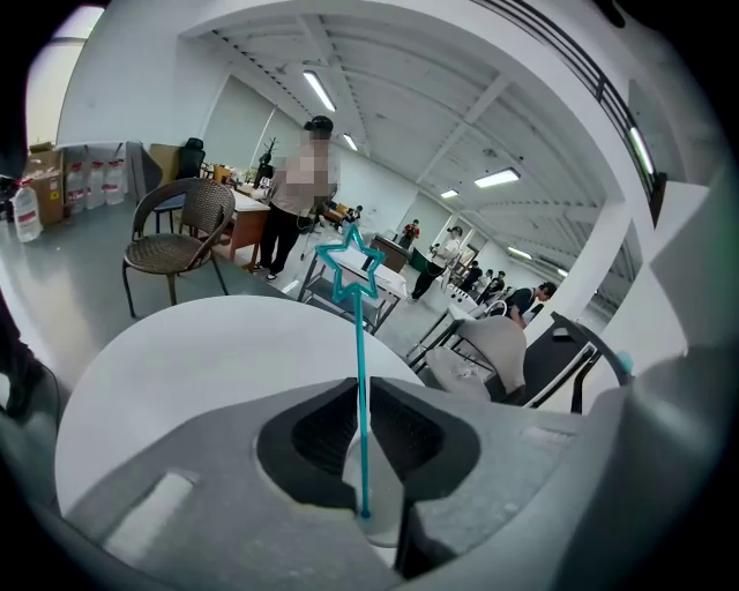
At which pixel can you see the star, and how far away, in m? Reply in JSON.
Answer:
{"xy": [351, 269], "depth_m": 1.171}

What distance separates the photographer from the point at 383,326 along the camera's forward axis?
2275mm

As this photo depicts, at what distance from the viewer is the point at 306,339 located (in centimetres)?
28.9

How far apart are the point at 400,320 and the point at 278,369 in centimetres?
248.8

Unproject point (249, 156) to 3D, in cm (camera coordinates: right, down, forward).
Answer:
(-292.3, -348.5, 324.5)

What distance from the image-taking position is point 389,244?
3296 mm

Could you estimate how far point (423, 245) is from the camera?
5309mm

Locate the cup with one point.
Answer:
(382, 513)

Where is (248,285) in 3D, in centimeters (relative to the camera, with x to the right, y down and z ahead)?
(-89.8, -5.8, 119.9)

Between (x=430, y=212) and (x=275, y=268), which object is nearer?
(x=275, y=268)

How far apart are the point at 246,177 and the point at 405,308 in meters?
5.219

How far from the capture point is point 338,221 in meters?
5.629

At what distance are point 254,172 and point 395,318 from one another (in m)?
5.234

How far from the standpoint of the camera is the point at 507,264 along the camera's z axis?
15.279 feet

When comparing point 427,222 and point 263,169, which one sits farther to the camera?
point 427,222

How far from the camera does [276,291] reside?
1.317m

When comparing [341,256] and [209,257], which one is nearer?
[209,257]

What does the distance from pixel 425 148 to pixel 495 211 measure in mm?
2461

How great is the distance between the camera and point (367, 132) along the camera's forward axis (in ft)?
11.411
